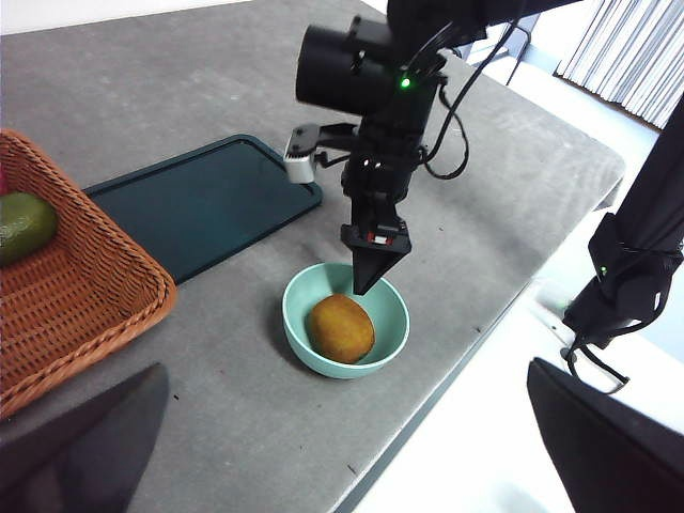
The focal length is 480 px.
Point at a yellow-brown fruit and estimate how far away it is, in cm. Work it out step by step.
Position in the image: (340, 328)
Edge pixels: (318, 301), (361, 358)
Apparent size = √((361 − 318)² + (358 − 301)²) = 71 px
True size ≈ 6.8 cm
Depth = focal length × true size ÷ apparent size = 480 × 6.8 ÷ 71 = 46.0 cm
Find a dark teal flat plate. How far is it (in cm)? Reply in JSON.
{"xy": [204, 197], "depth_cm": 57.8}
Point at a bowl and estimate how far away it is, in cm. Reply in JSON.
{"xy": [294, 322], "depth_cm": 46.7}
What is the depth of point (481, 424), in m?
0.465
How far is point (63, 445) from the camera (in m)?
0.084
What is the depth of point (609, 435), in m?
0.088
